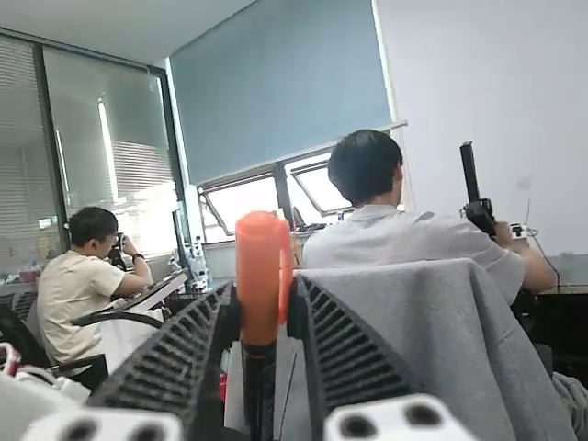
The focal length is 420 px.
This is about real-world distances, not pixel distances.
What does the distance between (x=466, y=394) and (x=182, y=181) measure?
2892 mm

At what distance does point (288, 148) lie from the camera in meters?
2.53

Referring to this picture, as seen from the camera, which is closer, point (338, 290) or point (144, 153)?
point (338, 290)

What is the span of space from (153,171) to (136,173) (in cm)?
12.8

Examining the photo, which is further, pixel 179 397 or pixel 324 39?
pixel 324 39

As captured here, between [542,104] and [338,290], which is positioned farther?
[542,104]

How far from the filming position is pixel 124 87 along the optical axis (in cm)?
308.4

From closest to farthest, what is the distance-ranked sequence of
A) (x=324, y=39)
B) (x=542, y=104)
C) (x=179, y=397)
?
(x=179, y=397) → (x=542, y=104) → (x=324, y=39)

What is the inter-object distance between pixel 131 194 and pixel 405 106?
1993 millimetres

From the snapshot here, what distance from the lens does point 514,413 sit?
610mm

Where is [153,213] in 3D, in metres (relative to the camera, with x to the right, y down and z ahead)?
(-0.998, -0.023, 3.085)

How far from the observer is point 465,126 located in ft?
6.18

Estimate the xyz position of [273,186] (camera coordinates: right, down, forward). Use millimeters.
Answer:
(-100, -191, 2661)

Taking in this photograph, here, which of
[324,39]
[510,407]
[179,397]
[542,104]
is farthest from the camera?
[324,39]

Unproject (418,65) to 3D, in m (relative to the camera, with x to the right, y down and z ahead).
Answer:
(0.620, -0.723, 2.004)

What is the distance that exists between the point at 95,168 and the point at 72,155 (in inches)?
6.33

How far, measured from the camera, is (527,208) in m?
1.74

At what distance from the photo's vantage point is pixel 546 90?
1684 millimetres

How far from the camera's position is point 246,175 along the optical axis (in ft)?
9.09

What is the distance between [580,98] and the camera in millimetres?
1615

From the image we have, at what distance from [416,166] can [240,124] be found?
1259 mm

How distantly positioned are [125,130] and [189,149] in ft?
1.54

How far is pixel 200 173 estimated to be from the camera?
3.06 meters
